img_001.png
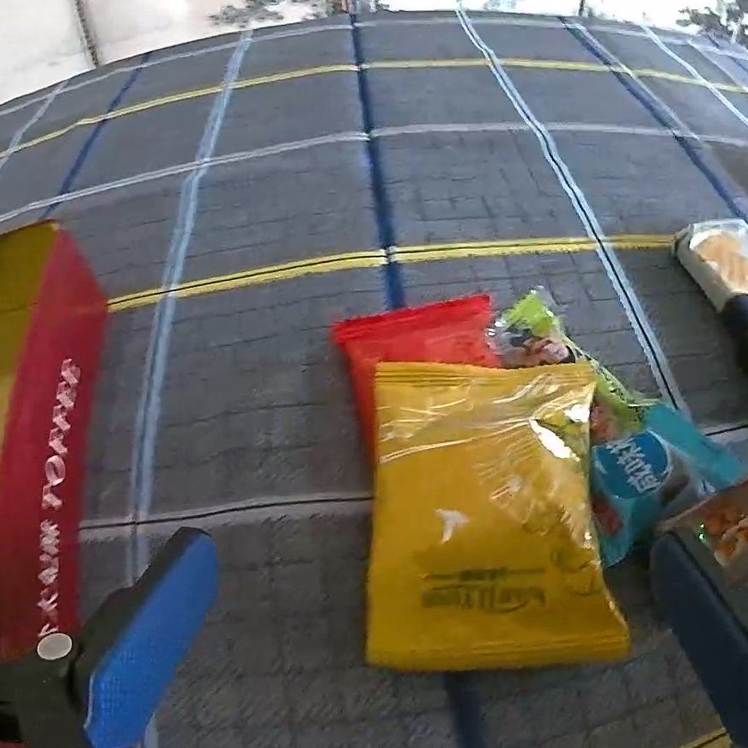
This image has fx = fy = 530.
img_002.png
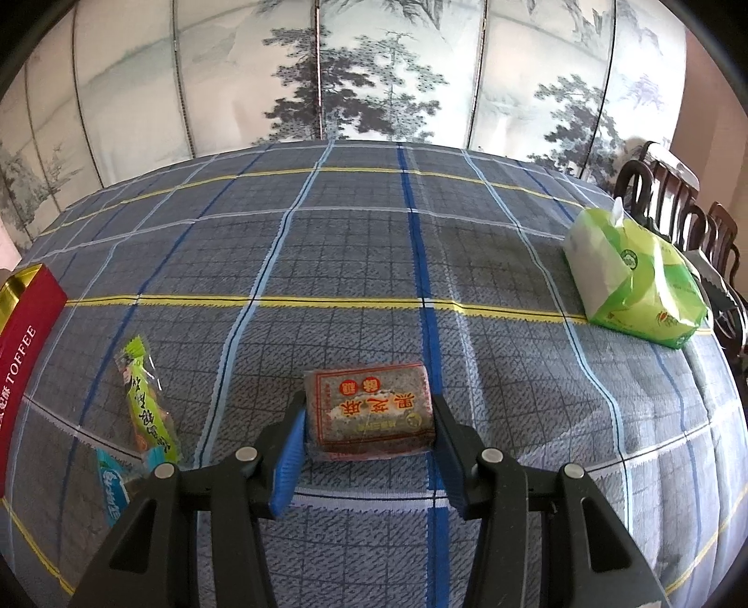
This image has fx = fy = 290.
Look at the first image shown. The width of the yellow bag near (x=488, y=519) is 2.4 inches.
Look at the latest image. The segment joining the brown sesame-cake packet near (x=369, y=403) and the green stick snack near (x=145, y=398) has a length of 4.4 inches.
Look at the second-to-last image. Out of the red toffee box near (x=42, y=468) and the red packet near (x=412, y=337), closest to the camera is the red toffee box.
